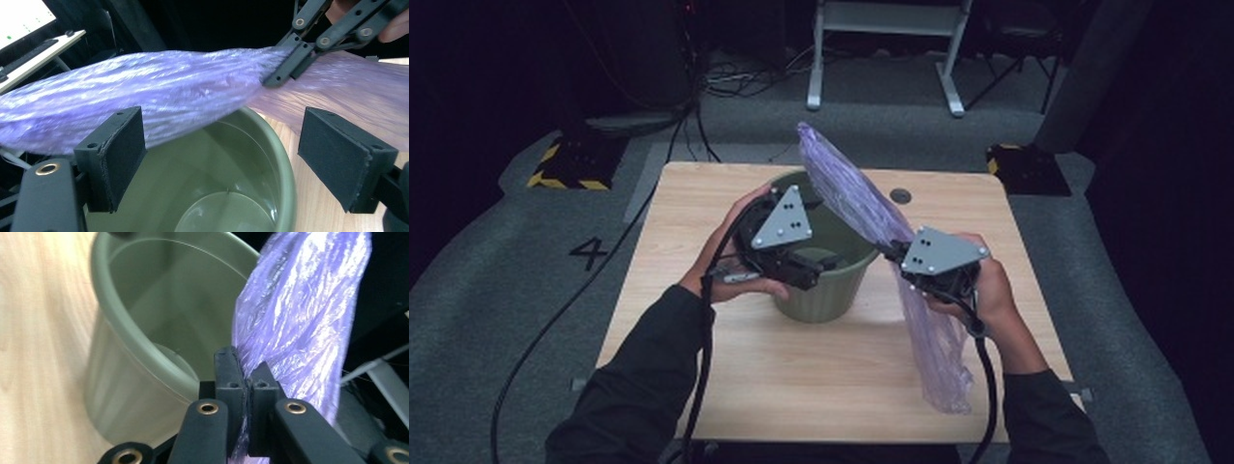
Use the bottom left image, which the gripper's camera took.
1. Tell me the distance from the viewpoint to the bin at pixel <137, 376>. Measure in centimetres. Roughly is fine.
17 centimetres.
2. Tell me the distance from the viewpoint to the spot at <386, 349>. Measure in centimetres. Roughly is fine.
164 centimetres.
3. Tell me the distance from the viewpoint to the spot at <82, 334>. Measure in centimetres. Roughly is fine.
34 centimetres.
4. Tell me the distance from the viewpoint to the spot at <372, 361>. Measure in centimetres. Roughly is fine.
166 centimetres.
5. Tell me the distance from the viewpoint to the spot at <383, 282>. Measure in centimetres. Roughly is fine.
149 centimetres.
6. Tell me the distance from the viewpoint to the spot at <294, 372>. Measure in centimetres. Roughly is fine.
10 centimetres.
